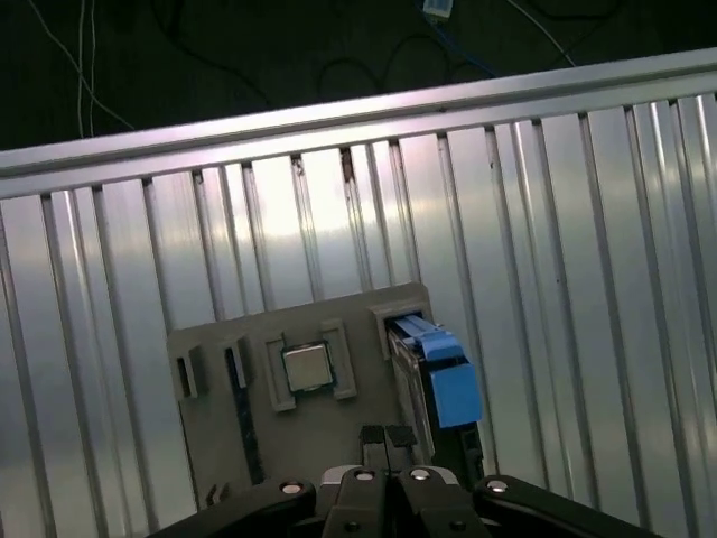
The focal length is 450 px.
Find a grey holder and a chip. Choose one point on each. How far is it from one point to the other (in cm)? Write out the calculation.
Grey holder: at (337, 430), depth ≈ 35.0 cm
Chip: at (305, 365), depth ≈ 33.6 cm
Offset across the image ≈ 5.9 cm
Depth offset = 35.0 - 33.6 = 1.4 cm
Total distance = sqrt(offset across the image^2 + depth offset^2) = sqrt(5.9^2 + 1.4^2) = 6.1 cm
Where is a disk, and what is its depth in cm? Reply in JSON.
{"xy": [436, 376], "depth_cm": 20.0}
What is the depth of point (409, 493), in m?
0.105
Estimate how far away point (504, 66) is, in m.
1.207
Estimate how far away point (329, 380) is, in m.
0.338
